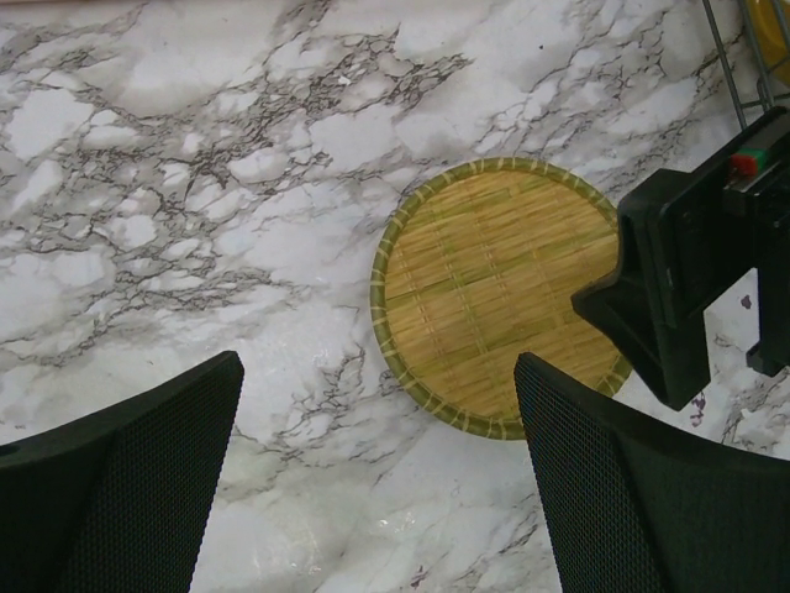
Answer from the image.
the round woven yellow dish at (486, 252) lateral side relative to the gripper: right
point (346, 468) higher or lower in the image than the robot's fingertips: lower
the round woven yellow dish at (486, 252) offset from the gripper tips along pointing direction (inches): 5.8
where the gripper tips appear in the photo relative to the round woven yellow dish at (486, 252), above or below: below
